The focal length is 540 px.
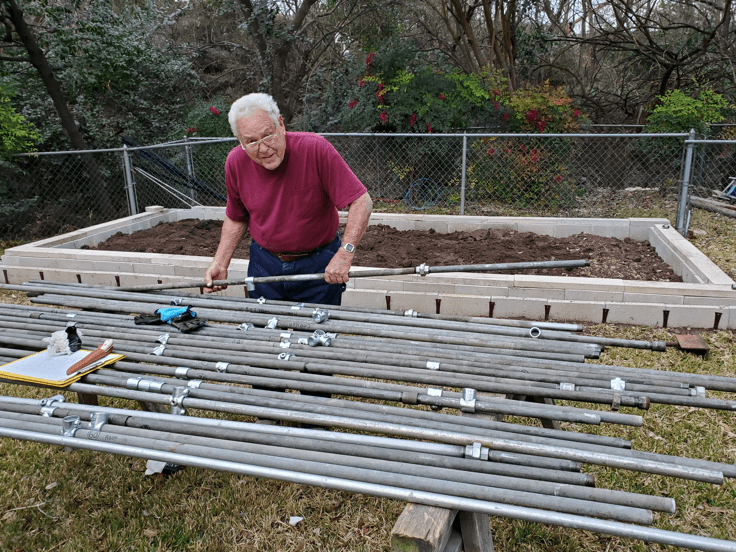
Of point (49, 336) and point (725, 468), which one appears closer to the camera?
point (725, 468)

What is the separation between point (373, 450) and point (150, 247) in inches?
219

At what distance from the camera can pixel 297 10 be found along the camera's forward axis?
13234 millimetres

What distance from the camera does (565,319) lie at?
4711 millimetres

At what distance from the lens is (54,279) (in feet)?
19.3

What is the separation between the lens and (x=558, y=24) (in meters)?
14.8

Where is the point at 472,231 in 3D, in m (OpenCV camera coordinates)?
(1.33, -0.57, 6.82)

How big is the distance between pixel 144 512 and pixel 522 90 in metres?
9.71

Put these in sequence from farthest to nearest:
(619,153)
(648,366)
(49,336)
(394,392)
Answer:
(619,153) > (648,366) > (49,336) > (394,392)

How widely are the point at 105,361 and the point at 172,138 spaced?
10384 mm

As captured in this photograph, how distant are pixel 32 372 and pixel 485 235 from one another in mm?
5219

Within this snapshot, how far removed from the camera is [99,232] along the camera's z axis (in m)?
6.98

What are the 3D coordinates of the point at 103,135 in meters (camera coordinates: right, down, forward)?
(-5.43, -2.88, 11.01)

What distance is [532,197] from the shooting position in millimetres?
9445

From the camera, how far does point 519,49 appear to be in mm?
13094

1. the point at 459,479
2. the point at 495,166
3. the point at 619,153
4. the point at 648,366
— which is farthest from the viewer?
the point at 619,153

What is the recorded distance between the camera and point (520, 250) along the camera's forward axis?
5.98 metres

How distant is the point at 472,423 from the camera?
177 cm

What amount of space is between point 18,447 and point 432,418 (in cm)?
282

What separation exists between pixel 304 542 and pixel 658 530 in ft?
5.42

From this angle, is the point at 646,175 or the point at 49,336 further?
the point at 646,175

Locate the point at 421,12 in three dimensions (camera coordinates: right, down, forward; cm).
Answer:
(141, -695, 1413)

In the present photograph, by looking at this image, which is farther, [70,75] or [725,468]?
[70,75]
